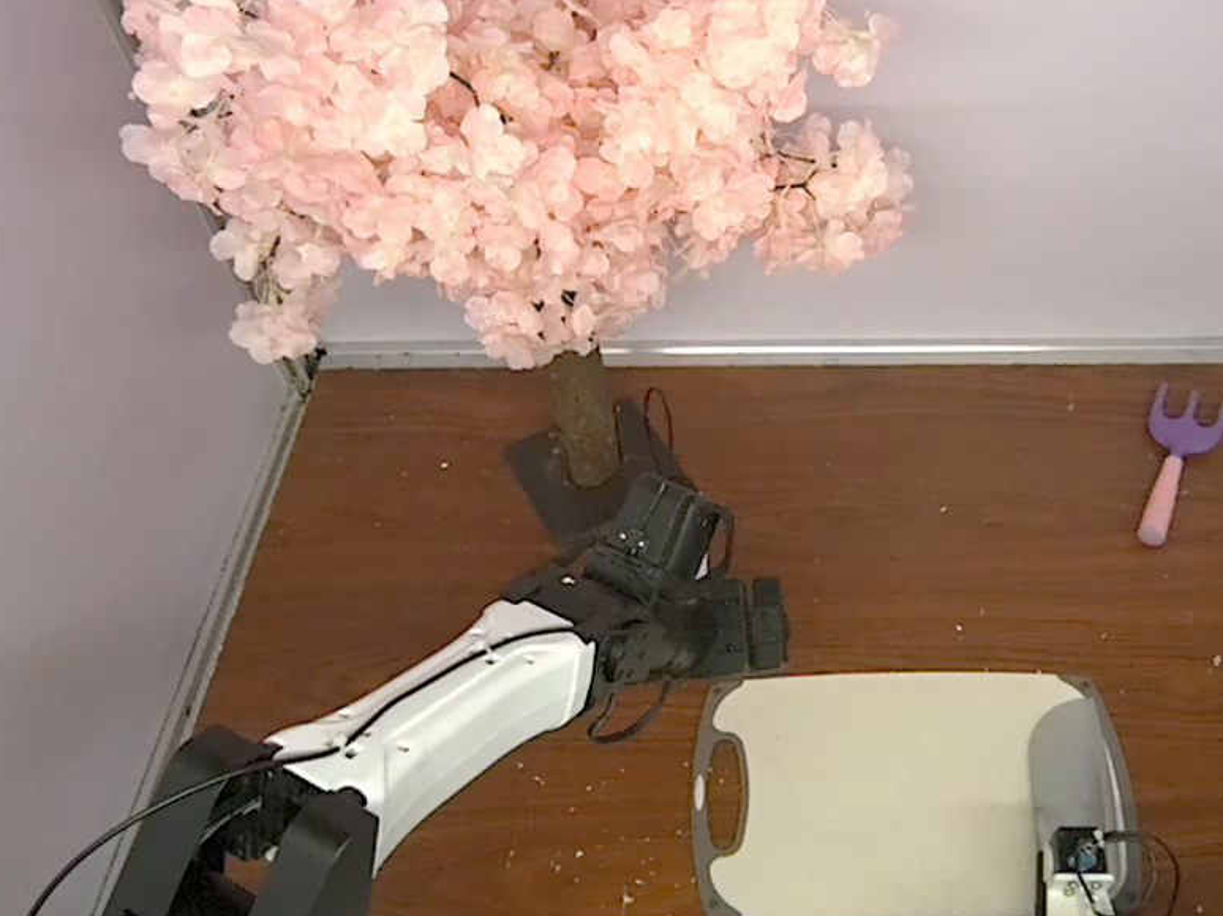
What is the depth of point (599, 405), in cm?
103.7
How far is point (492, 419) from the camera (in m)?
1.183
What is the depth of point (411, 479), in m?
1.145
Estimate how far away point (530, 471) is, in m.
1.145
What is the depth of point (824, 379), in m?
1.228
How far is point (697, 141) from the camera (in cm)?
71.5
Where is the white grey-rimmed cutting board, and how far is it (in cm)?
(882, 801), 91.8 cm
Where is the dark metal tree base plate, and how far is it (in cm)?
(575, 512), 110.6 cm
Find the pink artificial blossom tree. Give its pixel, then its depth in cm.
(530, 100), 73.6 cm
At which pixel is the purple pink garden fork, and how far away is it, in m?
(1189, 433), 1.151 m
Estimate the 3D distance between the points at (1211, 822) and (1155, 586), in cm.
22.6
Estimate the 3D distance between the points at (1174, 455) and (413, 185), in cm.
75.9
